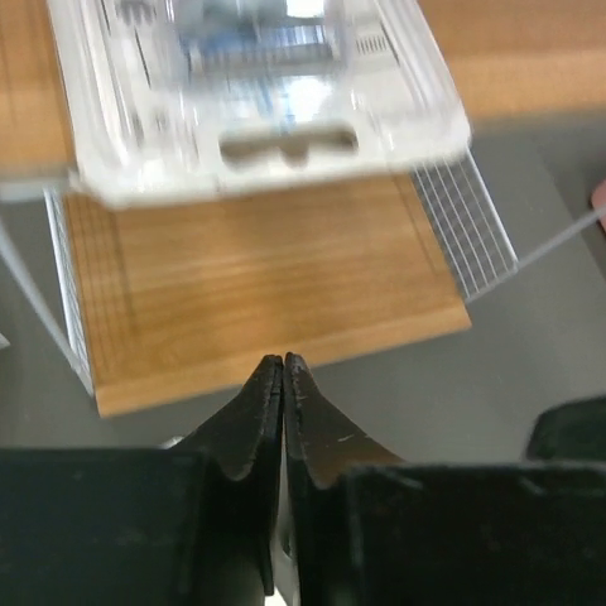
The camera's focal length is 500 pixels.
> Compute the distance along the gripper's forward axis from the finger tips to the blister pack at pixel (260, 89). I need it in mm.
41mm.
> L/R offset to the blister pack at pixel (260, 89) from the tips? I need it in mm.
Left 6mm.
